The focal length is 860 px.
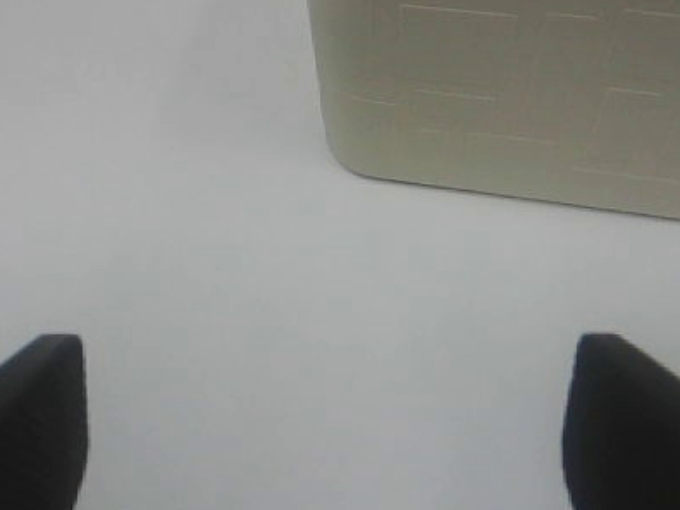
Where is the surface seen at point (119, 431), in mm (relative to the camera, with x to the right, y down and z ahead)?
(-96, 76, 384)

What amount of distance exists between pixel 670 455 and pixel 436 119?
31.3 cm

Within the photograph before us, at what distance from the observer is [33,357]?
0.107m

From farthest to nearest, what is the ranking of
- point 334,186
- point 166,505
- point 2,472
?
1. point 334,186
2. point 166,505
3. point 2,472

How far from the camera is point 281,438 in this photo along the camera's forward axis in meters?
0.381

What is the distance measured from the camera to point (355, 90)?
38.8 cm

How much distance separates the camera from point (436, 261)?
1.414 ft

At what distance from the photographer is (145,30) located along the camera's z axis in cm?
52.9

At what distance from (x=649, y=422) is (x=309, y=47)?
449mm

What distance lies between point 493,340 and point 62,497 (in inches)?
12.28

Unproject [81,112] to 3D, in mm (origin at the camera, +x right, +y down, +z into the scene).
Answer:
(-149, -82, 490)

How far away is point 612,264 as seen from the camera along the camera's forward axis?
429 mm

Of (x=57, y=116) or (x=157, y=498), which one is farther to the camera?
(x=57, y=116)

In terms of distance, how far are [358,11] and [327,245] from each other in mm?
134

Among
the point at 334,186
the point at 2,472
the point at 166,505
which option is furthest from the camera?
the point at 334,186

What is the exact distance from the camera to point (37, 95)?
1.631ft

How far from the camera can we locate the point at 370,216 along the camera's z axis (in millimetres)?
448

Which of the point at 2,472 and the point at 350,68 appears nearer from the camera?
the point at 2,472

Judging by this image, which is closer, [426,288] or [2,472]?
[2,472]

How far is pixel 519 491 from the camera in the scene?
1.205ft

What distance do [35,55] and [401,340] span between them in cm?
29.0

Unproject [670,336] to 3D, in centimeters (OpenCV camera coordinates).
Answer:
(15.2, 3.7, 40.7)

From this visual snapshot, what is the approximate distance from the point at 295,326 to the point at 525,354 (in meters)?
0.107
